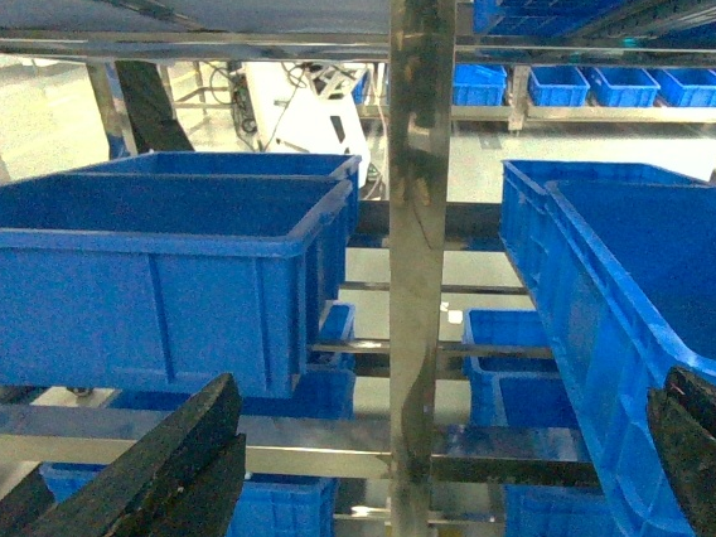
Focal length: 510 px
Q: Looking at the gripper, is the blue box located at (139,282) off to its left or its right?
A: The answer is left.
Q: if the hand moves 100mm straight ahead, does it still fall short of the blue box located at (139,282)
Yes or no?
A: Yes.
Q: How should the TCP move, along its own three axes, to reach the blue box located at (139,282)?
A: You'd move 254mm left, 184mm down and 323mm forward.
